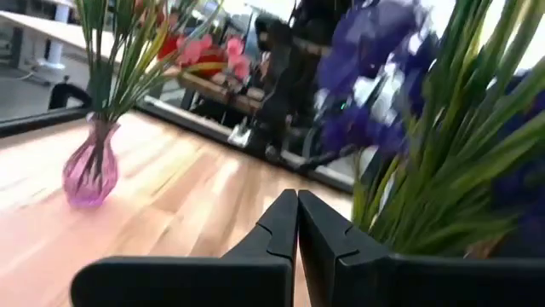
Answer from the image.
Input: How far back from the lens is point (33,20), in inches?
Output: 54.3
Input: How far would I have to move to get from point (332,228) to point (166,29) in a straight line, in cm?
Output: 30.6
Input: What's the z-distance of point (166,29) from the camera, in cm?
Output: 29.9
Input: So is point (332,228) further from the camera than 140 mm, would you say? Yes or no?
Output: No
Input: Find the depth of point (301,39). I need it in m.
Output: 0.375
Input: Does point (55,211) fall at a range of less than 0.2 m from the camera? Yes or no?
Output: No
